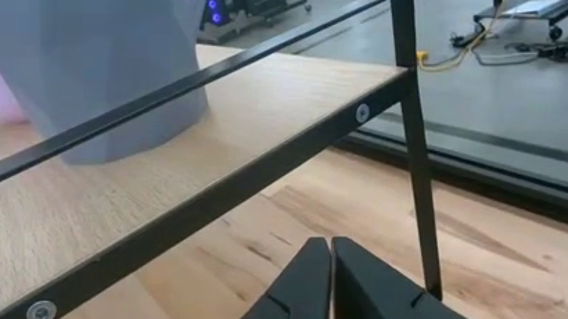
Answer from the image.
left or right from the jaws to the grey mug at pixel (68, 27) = left
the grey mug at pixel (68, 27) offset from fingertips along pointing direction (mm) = 60
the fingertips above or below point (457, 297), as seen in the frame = above
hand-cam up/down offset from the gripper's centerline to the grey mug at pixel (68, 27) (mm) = up: 50
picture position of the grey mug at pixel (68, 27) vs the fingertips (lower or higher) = higher
